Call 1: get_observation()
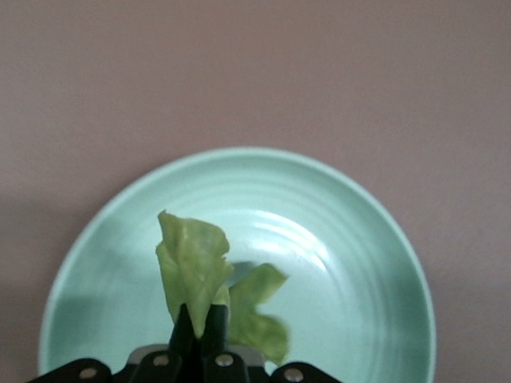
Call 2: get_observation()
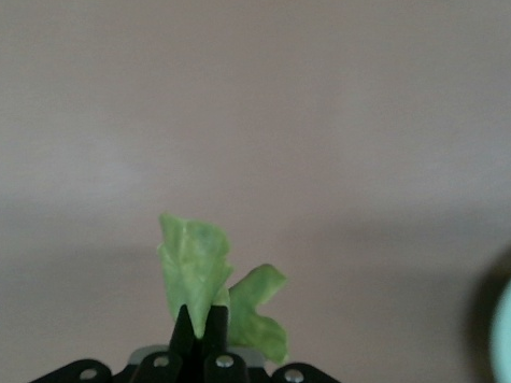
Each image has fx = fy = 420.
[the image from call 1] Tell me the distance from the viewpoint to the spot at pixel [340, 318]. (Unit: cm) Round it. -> 22
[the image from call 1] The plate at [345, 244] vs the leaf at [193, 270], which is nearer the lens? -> leaf
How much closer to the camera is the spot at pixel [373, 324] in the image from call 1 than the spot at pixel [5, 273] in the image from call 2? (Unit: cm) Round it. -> 17
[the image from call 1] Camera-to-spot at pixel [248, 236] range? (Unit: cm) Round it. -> 21
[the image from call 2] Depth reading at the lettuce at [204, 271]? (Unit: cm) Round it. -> 16
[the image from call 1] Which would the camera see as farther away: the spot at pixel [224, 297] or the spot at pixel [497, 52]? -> spot at pixel [497, 52]
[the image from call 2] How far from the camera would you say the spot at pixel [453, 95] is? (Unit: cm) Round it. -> 39
